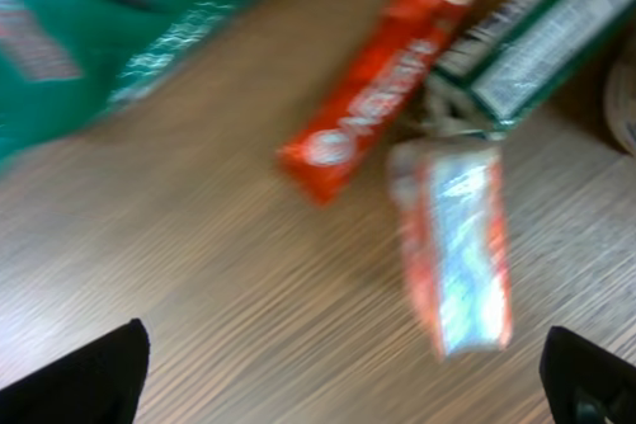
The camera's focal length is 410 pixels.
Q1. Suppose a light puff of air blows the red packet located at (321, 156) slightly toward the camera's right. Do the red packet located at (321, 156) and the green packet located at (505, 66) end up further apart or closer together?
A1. closer together

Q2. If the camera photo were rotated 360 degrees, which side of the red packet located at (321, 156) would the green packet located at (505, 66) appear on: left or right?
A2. right

